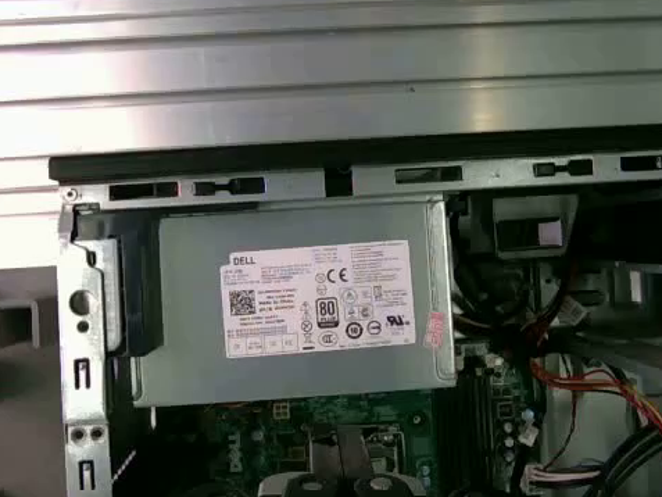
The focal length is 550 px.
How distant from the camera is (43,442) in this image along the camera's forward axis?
0.362 m

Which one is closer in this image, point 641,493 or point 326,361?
point 326,361

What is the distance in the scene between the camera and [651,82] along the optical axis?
0.399m

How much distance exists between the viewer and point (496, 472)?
0.364m

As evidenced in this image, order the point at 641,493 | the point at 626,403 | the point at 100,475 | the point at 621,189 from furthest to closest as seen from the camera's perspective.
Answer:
the point at 641,493 → the point at 626,403 → the point at 621,189 → the point at 100,475

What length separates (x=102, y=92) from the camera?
0.370 meters

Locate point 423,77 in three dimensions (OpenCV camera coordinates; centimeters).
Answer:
(6.5, -12.2, 38.8)

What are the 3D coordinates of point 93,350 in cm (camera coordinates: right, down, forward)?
(-8.9, 3.8, 20.2)

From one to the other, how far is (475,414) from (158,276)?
24.1cm

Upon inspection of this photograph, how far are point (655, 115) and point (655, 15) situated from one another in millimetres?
73

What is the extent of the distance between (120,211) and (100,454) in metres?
0.091

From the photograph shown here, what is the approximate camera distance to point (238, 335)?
0.221 meters

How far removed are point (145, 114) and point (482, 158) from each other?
0.824 feet

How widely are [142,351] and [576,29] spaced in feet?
1.208

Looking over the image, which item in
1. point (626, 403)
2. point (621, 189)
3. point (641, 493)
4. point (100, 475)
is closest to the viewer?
point (100, 475)

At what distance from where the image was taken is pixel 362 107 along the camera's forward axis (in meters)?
0.384

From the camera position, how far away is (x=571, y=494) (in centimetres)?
34.9

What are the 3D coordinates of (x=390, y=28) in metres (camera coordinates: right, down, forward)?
(0.042, -0.156, 0.386)

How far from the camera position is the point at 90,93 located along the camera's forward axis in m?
0.370

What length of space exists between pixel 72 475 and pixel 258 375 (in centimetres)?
7.8

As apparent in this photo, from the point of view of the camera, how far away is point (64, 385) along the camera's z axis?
202 millimetres

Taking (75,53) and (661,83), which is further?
(661,83)

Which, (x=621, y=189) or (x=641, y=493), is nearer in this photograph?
(x=621, y=189)
